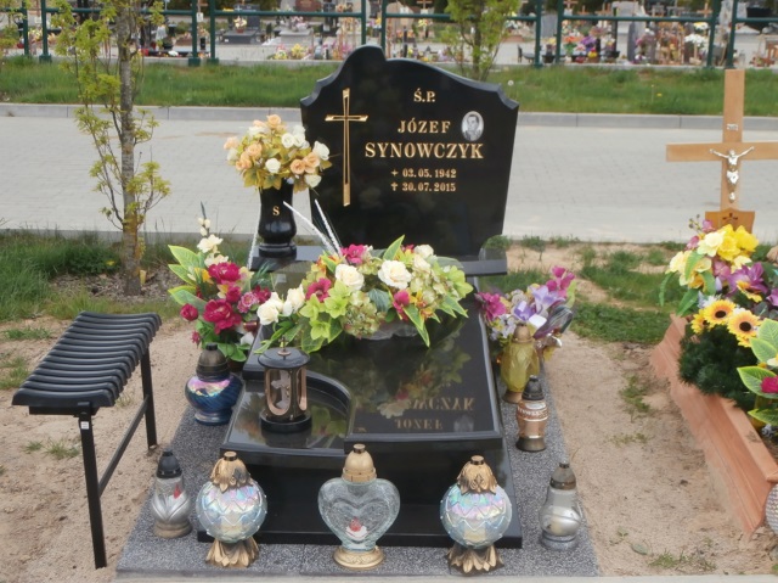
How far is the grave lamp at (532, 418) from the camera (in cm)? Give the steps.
Edges: (532, 376), (532, 452)
Actual size ≈ 22.8 cm
Apparent size = 452 − 376 = 76 px
Focal length ≈ 1280 px
Distance = focal length × actual size / apparent size = 1280 × 22.8 / 76 = 384.0 cm
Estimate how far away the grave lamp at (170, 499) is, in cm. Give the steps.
Edges: (169, 449), (171, 538)
Actual size ≈ 23.0 cm
Apparent size = √((171 − 169)² + (538 − 449)²) = 89 px
Distance = focal length × actual size / apparent size = 1280 × 23.0 / 89 = 330.8 cm
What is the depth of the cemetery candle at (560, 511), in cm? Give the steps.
Edges: (569, 463), (549, 548)
Actual size ≈ 22.3 cm
Apparent size = √((569 − 549)² + (548 − 463)²) = 87 px
Distance = focal length × actual size / apparent size = 1280 × 22.3 / 87 = 328.1 cm
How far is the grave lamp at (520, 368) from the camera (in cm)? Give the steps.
Edges: (516, 325), (521, 397)
Actual size ≈ 23.4 cm
Apparent size = √((521 − 516)² + (397 − 325)²) = 72 px
Distance = focal length × actual size / apparent size = 1280 × 23.4 / 72 = 416.0 cm
